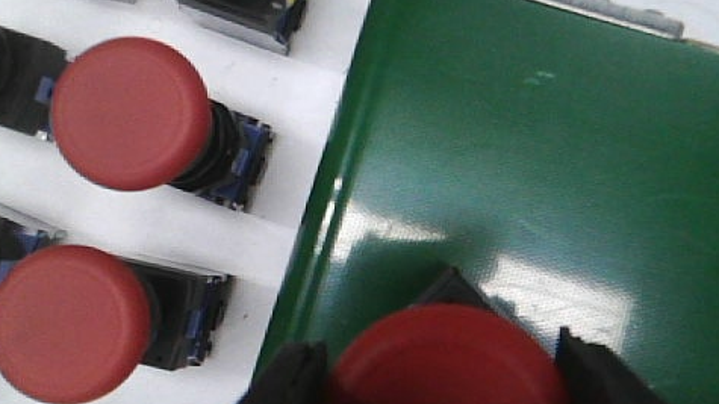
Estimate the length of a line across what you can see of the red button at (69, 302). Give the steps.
True size ≈ 3.7 cm
Endpoints: (69, 245), (69, 403)
Size in the image = 403 - 245 = 158 px
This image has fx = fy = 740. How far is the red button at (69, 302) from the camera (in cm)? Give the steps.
Distance from the camera = focal length * true size / size in the image = 740 * 3.7 / 158 = 17.3 cm
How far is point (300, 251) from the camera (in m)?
0.186
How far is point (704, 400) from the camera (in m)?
0.182
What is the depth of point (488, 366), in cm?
10.9
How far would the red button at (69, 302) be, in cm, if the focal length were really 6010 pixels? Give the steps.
Distance from the camera = focal length * true size / size in the image = 6010 * 3.7 / 158 = 140.7 cm
